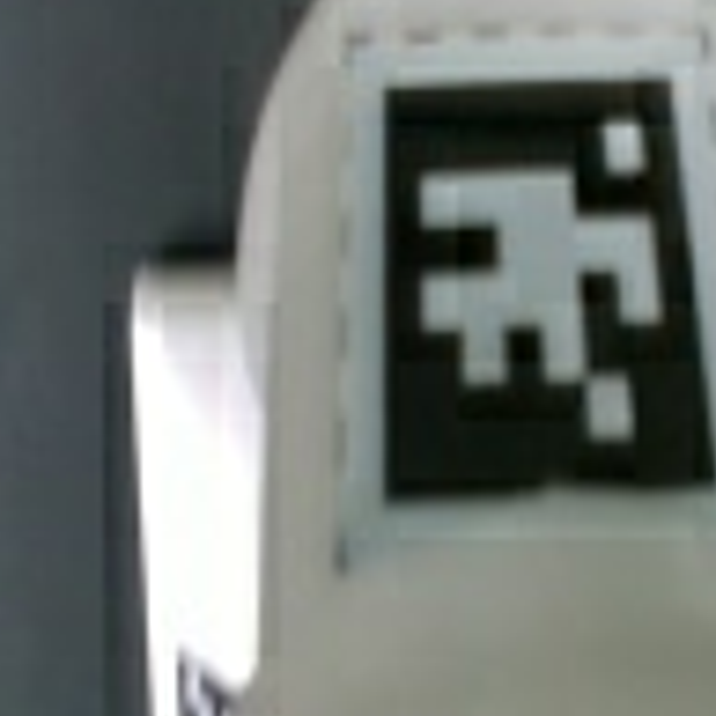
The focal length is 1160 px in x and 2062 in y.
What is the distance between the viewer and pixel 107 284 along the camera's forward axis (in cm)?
19.3

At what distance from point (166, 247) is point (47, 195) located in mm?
18

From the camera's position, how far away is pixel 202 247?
0.633 feet

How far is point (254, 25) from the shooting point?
18.6 cm

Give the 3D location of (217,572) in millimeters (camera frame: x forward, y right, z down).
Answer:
(186, -22, 19)

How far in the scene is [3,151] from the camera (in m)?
0.19

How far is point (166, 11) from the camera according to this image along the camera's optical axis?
18.5cm

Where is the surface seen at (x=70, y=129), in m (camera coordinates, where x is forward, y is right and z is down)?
(0.188, -0.044, -0.020)

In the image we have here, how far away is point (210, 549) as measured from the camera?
186mm

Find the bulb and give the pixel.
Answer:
(557, 542)

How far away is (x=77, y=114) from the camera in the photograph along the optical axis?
7.37 inches

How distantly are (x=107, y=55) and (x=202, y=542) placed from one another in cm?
4.5

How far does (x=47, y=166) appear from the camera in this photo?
18.9 cm
